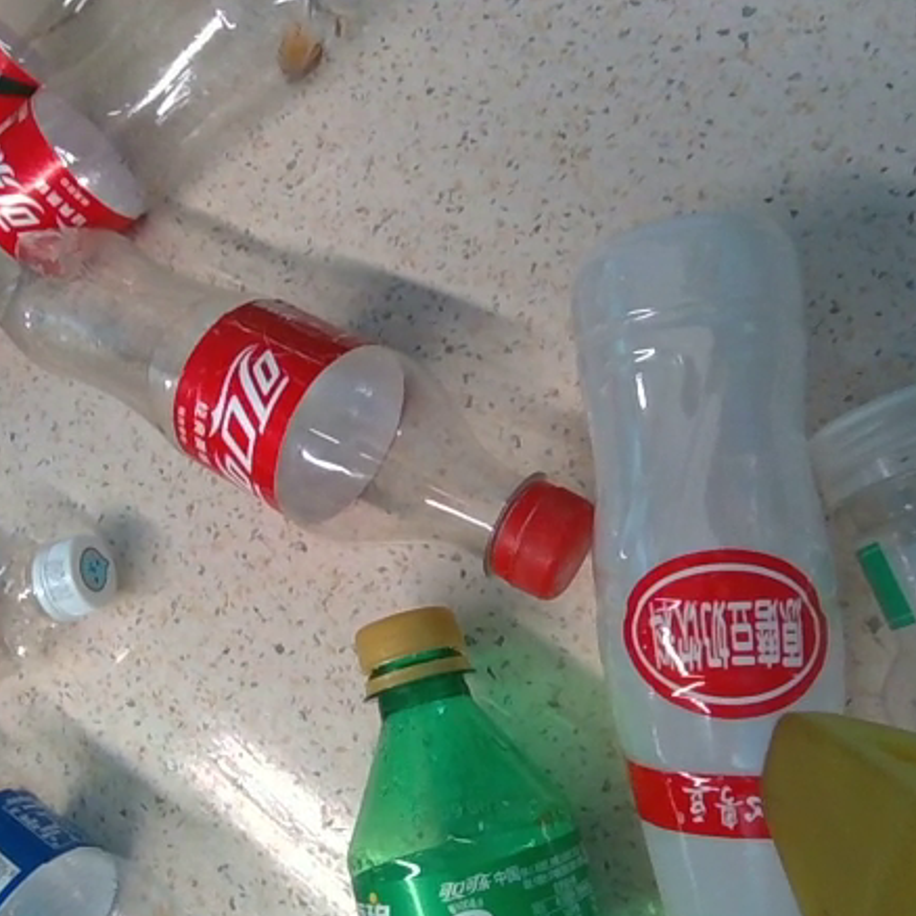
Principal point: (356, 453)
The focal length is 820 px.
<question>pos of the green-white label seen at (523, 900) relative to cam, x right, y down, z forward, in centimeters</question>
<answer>[3.8, 10.2, 18.6]</answer>
